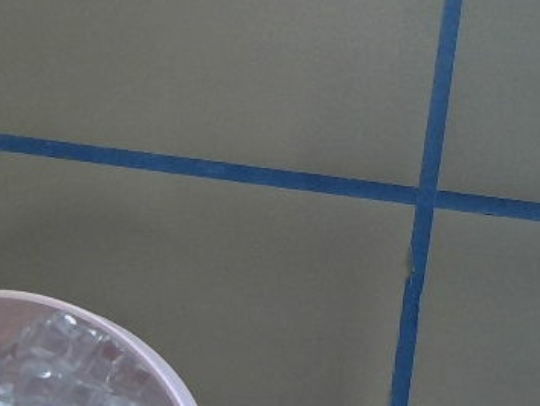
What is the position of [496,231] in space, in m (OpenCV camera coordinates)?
(0.124, 0.016, 0.377)

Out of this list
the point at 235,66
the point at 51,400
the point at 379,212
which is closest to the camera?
the point at 51,400

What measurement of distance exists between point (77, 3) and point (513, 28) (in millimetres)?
259

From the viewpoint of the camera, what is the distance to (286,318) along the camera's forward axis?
394 mm

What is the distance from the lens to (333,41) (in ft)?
1.33

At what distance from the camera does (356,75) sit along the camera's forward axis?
40.2 cm

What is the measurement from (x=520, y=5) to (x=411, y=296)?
17.7cm

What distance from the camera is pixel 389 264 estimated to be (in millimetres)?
386

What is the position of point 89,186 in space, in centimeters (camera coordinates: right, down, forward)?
(-10.4, -0.9, 42.5)

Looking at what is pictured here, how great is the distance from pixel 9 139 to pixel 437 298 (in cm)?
26.7

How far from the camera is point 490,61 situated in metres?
0.39

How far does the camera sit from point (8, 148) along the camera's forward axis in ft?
1.44

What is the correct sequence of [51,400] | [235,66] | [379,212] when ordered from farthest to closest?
[235,66] > [379,212] > [51,400]

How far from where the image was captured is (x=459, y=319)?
376 millimetres

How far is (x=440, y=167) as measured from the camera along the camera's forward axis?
387mm

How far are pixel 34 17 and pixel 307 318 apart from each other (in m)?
0.24

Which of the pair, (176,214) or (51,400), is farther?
(176,214)

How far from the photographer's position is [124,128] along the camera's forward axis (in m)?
0.42

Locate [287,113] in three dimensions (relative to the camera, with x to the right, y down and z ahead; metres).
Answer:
(0.010, -0.051, 0.407)

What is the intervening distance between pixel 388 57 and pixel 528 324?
0.17 m

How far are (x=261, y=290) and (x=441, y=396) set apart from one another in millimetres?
114

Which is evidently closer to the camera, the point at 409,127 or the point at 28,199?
the point at 409,127
